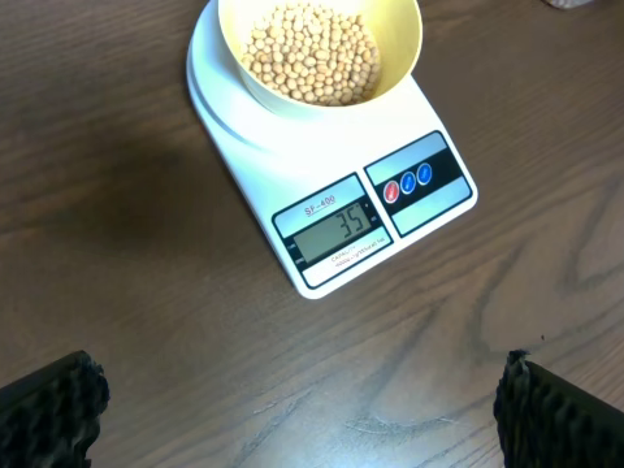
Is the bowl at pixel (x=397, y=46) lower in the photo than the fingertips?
No.
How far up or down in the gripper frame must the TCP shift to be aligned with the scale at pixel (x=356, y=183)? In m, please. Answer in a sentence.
The up/down move of the end effector in its own frame that lines it up with the scale at pixel (x=356, y=183) is 0.023 m down.
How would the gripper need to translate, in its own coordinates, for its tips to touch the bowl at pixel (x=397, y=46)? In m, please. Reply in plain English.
To get to the bowl at pixel (x=397, y=46): 0.058 m to the right, 0.062 m up and 0.222 m forward.
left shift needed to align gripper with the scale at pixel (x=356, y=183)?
No.
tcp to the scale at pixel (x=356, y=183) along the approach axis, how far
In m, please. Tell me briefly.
Looks like 0.202 m.
